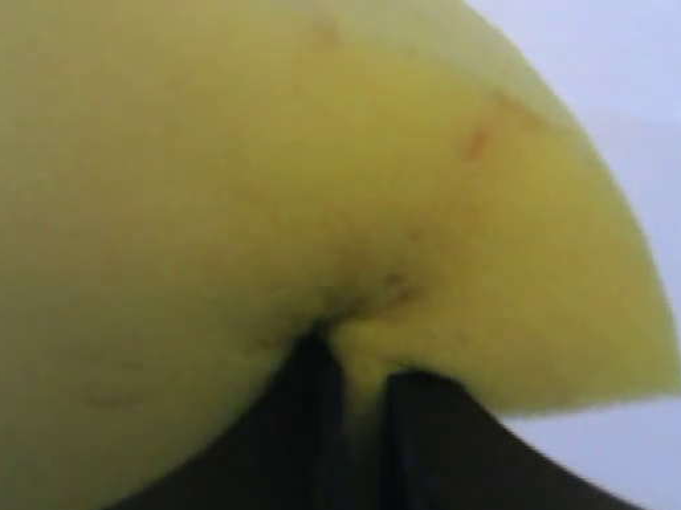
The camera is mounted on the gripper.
Operator: If you measured from the camera, would the spot at column 571, row 493 or the spot at column 349, row 360 be closer?
1: the spot at column 349, row 360 2: the spot at column 571, row 493
Robot: 2
Operator: Figure out whether the spot at column 489, row 488 or the spot at column 628, row 153 is nearer the camera.
1: the spot at column 489, row 488 2: the spot at column 628, row 153
Robot: 1
Operator: From this vantage point, how far off is the spot at column 478, row 440?
1: 161 millimeters 2: 75 millimeters
Robot: 2
